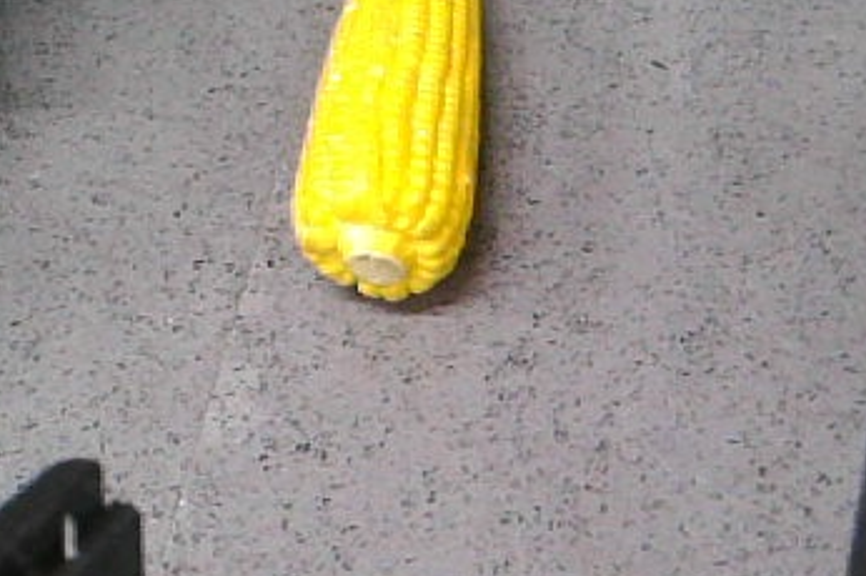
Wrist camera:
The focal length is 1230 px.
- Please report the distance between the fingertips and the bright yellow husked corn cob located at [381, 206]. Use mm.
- 223 millimetres.
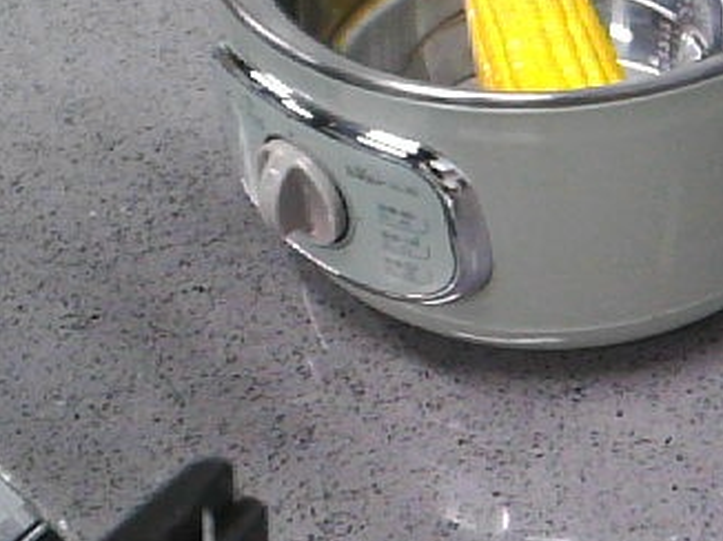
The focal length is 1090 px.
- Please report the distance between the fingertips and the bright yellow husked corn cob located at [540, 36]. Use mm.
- 299 millimetres.
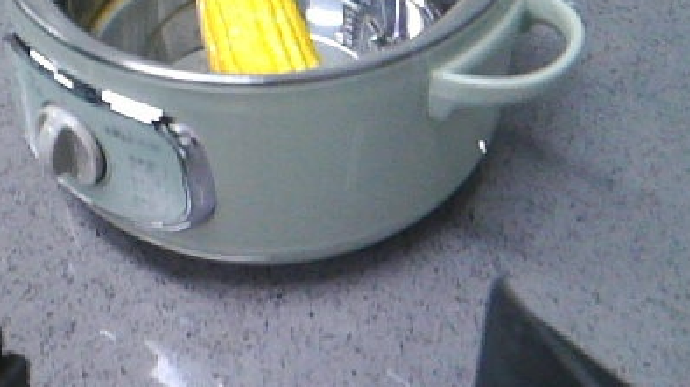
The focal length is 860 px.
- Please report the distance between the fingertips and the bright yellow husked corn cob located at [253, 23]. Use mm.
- 305 millimetres.
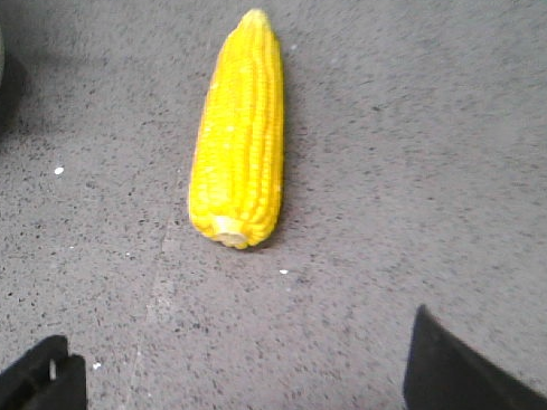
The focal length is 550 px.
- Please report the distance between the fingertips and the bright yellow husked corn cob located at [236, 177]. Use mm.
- 187 millimetres.
